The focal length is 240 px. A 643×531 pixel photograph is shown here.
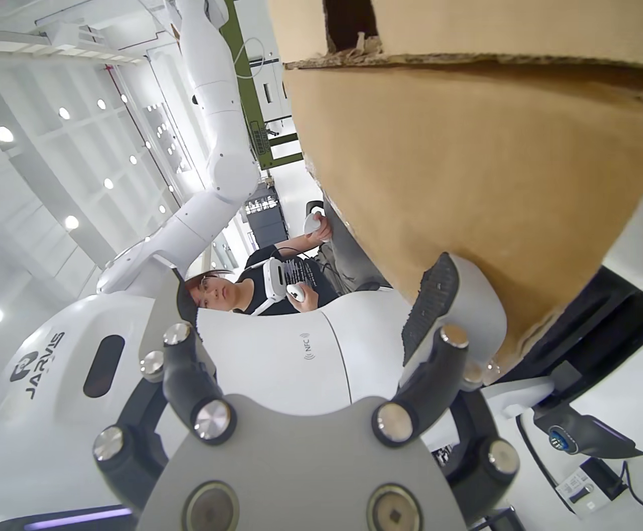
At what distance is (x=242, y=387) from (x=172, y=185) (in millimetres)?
7744

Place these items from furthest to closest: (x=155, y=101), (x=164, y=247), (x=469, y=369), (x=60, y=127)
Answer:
(x=155, y=101), (x=60, y=127), (x=164, y=247), (x=469, y=369)

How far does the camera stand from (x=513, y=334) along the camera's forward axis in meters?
0.09

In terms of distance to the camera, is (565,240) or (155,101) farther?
(155,101)

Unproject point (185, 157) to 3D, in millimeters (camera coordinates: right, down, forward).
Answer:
(-3406, -2613, 6334)

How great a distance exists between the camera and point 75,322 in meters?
0.26

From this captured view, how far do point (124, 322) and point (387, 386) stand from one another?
31.5 centimetres

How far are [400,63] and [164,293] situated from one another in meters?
0.14

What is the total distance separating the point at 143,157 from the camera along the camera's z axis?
616.2cm

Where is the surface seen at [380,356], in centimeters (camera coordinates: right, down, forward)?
(8.1, 12.2, 28.3)

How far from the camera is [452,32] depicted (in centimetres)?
6.7

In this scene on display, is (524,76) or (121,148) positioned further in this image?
(121,148)

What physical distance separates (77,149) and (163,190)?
2.24 m

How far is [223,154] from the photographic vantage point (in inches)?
18.22

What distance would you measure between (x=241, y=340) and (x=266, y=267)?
568mm

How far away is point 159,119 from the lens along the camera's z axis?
578.2cm

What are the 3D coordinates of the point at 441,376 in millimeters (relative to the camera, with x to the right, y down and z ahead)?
(37, 35, 65)

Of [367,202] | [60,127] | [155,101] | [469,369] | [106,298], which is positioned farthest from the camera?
[155,101]

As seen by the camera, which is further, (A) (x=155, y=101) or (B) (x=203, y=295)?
(A) (x=155, y=101)

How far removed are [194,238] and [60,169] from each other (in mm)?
5952

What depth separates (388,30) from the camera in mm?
93

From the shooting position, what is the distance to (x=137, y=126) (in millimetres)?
5899

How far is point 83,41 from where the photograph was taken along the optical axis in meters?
4.09
